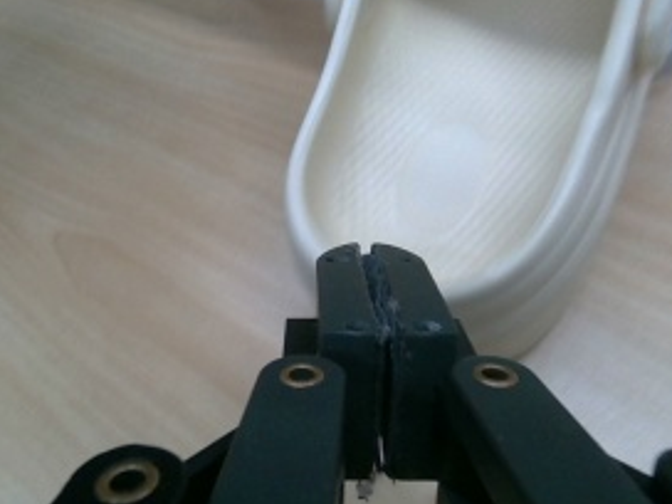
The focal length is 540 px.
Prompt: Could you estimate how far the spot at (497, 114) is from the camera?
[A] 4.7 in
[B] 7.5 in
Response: [B] 7.5 in

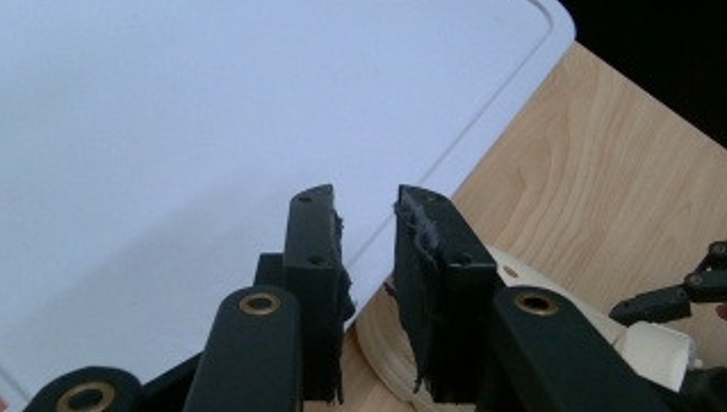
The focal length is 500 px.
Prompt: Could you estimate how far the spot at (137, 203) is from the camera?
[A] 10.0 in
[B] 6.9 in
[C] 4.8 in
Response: [C] 4.8 in

